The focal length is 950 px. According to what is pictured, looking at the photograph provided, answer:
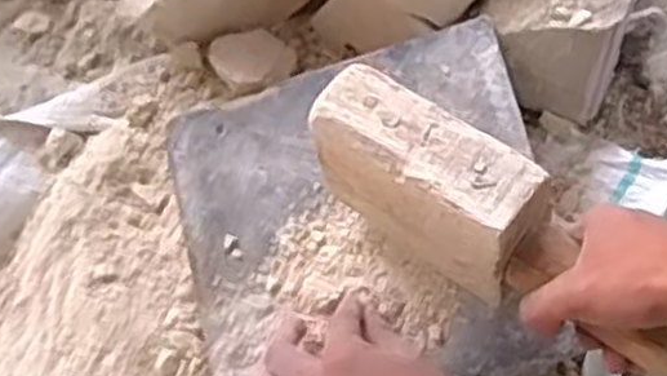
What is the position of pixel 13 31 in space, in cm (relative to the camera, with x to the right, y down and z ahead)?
(-24.1, -11.9, 80.2)

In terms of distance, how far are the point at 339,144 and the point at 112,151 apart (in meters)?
0.24

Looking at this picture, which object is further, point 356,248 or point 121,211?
point 121,211

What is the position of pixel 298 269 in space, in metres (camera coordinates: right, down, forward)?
(-0.021, 0.054, 0.640)

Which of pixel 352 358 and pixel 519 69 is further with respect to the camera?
pixel 519 69

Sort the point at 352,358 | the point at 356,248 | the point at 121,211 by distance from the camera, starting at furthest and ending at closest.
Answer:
the point at 121,211 > the point at 356,248 > the point at 352,358

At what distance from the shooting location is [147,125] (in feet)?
2.41

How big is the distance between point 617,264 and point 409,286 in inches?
7.10

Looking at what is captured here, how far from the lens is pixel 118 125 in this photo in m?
0.74

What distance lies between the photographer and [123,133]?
73.4 centimetres

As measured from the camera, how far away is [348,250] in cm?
63.6

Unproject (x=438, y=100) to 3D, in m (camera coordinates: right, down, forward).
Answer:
(0.073, -0.060, 0.655)

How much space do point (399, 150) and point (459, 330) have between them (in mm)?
144

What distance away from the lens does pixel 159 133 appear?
2.395ft

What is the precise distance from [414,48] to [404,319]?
7.53 inches

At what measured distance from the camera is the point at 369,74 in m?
0.54

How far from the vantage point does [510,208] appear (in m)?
0.49

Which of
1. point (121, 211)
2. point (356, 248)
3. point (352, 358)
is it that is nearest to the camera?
point (352, 358)

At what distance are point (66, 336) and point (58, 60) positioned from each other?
0.763 feet

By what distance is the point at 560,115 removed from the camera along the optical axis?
2.243ft

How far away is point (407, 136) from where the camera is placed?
1.713 ft

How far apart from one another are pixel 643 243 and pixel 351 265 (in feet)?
0.72

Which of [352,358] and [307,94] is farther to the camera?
[307,94]
